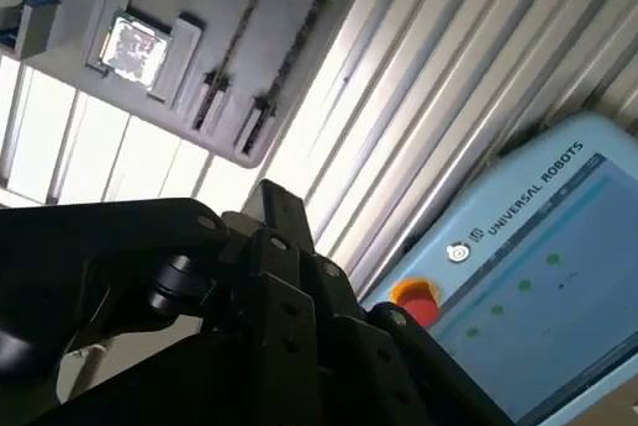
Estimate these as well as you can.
### Tell me the width of the processor chip in the real world. Tell me briefly.
About 3.6 centimeters.

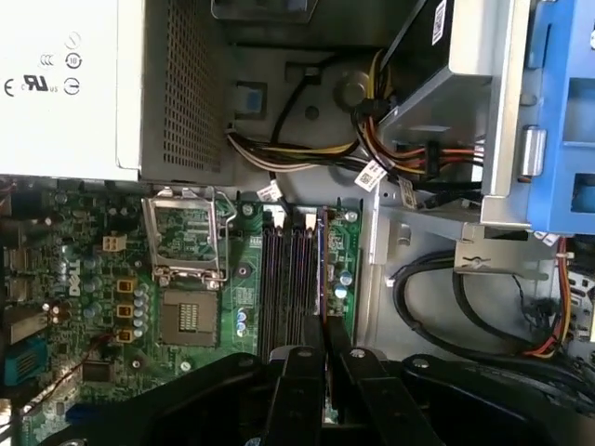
### Tell me the width of the square processor socket at (189, 311) in the real world. Tell me briefly.
About 4.1 centimeters.

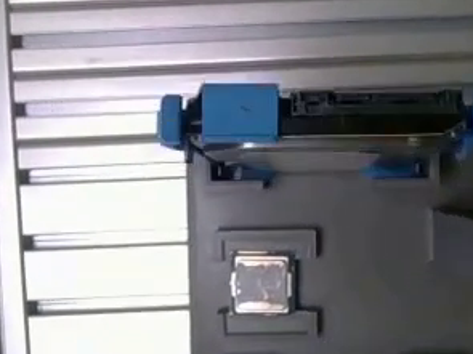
### Tell me the width of the small square silver processor chip in the real world. Tell me briefly.
About 3.4 centimeters.

